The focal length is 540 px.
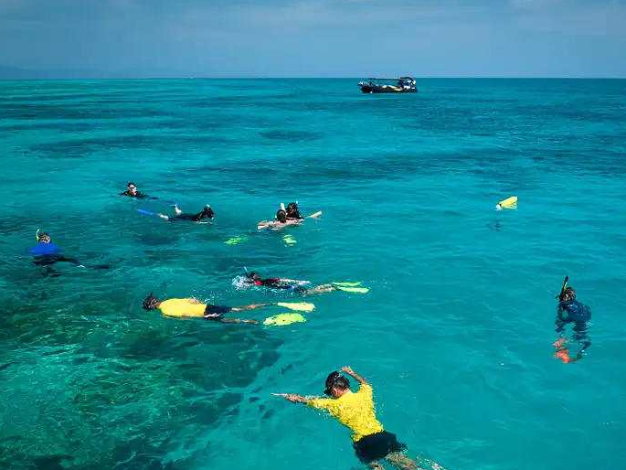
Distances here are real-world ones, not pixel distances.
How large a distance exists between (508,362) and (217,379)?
6.95 meters

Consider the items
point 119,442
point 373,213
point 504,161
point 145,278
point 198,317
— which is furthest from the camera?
point 504,161

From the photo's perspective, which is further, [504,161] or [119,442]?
[504,161]

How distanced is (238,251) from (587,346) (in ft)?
43.4

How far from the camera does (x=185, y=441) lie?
34.4 feet

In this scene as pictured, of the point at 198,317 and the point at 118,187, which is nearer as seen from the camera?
the point at 198,317

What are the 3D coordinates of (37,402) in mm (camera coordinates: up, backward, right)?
(-3555, -11738, -5801)

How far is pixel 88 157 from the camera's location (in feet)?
156

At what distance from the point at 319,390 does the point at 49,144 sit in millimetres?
52254

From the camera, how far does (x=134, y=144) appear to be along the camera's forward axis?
182ft

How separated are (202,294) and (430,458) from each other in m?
9.60

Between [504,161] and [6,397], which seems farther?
[504,161]

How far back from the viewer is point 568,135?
59.9m

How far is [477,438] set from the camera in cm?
1019

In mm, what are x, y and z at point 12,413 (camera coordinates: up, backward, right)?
(-3665, -11390, -6117)

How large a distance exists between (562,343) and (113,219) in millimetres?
21553

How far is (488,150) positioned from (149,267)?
3793 centimetres

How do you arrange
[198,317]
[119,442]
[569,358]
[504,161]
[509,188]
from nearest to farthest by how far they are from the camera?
[119,442], [569,358], [198,317], [509,188], [504,161]

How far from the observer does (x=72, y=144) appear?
55831 mm

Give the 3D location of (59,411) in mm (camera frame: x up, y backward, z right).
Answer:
(-3643, -11424, -5200)

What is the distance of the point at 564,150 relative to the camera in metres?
48.4

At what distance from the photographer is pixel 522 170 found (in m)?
38.9

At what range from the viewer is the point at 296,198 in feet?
103
